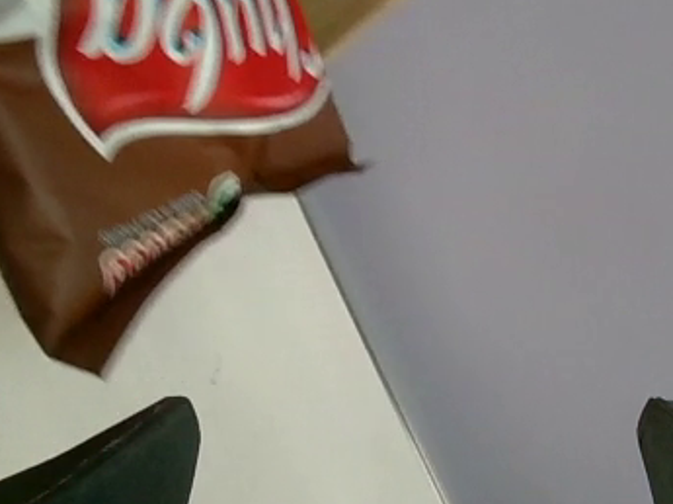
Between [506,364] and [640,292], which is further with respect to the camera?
[506,364]

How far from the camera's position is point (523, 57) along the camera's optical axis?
64.7 centimetres

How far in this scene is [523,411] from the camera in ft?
2.19

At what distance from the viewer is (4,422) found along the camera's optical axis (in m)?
0.42

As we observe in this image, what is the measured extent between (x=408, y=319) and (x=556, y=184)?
0.20 m

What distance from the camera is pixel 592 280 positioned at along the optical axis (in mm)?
621

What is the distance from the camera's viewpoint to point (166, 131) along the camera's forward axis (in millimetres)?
215

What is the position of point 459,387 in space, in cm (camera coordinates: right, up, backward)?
(11.7, -12.8, -70.3)

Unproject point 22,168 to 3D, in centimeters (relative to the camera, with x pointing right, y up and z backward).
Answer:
(-6.9, 1.8, -18.2)

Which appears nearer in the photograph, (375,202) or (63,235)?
(63,235)

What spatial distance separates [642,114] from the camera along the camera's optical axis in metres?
0.59

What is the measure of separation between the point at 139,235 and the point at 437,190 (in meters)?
0.52

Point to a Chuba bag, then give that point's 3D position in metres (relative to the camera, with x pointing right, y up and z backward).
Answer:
(178, 34), at (-0.041, 0.058, -0.217)

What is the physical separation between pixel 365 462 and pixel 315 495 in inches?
2.62

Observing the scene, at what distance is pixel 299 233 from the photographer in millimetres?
686

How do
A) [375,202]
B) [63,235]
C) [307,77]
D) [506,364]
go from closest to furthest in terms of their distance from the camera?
[63,235]
[307,77]
[506,364]
[375,202]

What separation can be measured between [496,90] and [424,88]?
0.07m

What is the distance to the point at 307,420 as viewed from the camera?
57.7 cm
